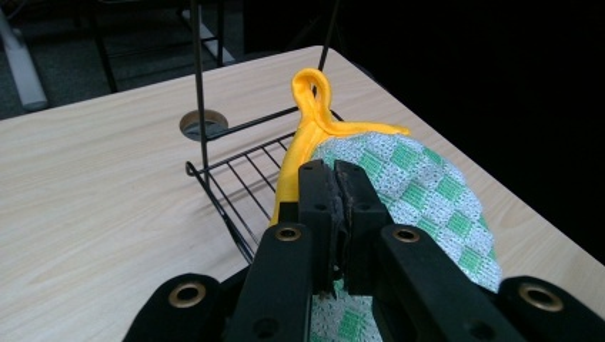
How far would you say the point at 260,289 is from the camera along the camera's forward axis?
5.6 centimetres

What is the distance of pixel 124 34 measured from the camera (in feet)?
4.75

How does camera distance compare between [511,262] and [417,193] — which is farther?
[511,262]

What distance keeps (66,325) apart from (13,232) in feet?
0.28

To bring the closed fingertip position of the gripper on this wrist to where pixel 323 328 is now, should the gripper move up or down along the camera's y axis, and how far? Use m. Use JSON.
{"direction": "down", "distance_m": 0.039}

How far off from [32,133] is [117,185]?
0.338ft

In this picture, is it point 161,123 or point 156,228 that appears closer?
point 156,228

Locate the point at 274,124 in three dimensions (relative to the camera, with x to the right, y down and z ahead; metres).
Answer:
(-0.031, -0.052, 0.349)

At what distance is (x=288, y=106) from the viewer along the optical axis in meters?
0.38

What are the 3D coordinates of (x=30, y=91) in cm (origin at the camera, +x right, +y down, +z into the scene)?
(-97.0, -28.3, 109.6)

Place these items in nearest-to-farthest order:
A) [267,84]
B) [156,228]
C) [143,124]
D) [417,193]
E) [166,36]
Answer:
[417,193]
[156,228]
[143,124]
[267,84]
[166,36]

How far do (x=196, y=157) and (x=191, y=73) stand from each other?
1.21 m

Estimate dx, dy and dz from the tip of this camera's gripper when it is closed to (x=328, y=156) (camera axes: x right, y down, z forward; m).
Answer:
(0.002, -0.014, 0.023)

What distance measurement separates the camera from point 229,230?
25.7 cm

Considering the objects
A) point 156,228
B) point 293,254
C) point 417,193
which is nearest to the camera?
point 293,254

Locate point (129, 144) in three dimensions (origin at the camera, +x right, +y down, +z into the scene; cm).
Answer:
(-16.6, -2.6, 29.5)

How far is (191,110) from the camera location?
341mm

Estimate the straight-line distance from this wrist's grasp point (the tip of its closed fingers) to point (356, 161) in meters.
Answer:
0.03

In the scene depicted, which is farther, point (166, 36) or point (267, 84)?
point (166, 36)

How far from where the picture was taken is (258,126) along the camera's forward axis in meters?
0.34

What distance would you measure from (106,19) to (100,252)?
1713 millimetres

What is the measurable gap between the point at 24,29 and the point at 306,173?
1847 millimetres

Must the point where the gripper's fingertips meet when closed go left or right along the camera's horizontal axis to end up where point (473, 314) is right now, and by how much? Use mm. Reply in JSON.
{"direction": "right", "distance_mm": 18}

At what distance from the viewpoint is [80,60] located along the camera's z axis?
1.30 metres

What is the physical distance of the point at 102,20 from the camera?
1.49m

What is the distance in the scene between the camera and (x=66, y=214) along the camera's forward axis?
0.24 meters

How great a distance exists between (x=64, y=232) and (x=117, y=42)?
149.6 centimetres
